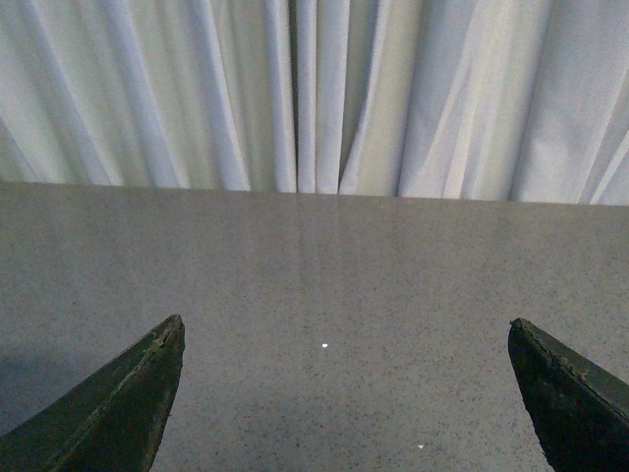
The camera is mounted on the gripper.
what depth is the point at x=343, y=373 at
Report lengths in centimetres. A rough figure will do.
Roughly 36cm from the viewpoint.

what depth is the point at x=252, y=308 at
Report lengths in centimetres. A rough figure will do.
Roughly 44cm from the viewpoint.

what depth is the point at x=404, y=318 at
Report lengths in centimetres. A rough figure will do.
Roughly 42cm from the viewpoint.

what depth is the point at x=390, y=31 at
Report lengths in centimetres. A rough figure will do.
Roughly 53cm from the viewpoint.

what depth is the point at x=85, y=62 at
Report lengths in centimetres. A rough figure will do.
Roughly 65cm from the viewpoint.

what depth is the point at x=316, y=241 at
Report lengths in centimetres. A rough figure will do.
Roughly 56cm from the viewpoint.

